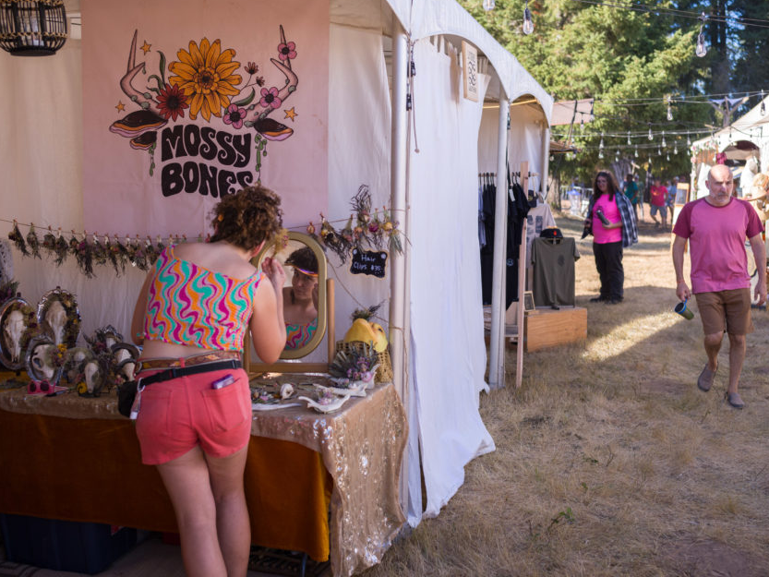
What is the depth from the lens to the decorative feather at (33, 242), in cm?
425.4
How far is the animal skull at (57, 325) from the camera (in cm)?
369.5
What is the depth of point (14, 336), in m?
3.564
